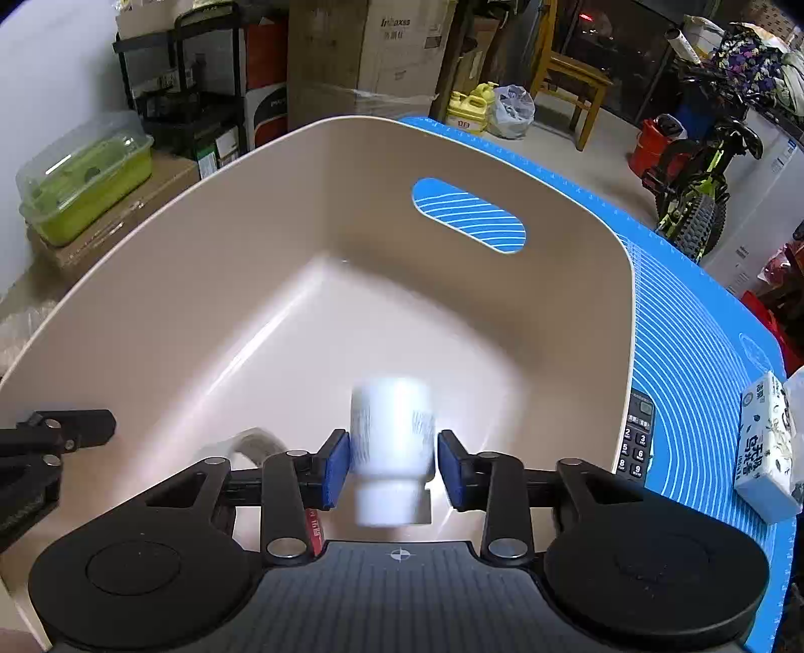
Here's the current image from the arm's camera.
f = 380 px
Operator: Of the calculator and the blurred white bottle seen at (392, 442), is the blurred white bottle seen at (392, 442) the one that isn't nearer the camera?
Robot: no
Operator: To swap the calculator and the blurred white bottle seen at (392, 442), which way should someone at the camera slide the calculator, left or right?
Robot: left
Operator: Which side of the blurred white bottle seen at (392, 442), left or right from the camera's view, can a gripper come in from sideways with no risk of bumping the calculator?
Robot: left
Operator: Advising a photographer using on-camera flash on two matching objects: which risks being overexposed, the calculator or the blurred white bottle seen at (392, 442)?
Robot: the blurred white bottle
